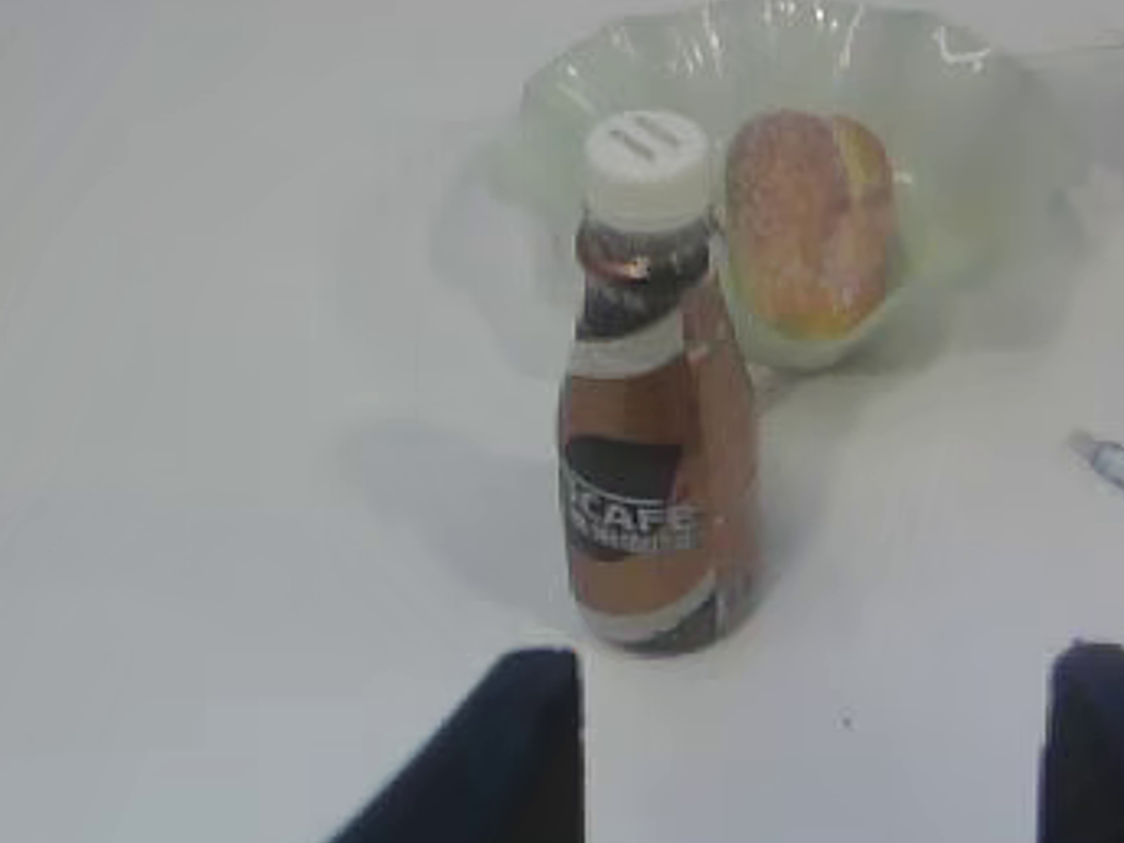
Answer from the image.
The breadth of the coffee bottle is about 0.05 metres.
Between the coffee bottle located at (x=655, y=423) and the bread located at (x=805, y=178), the distance is 0.17 metres.
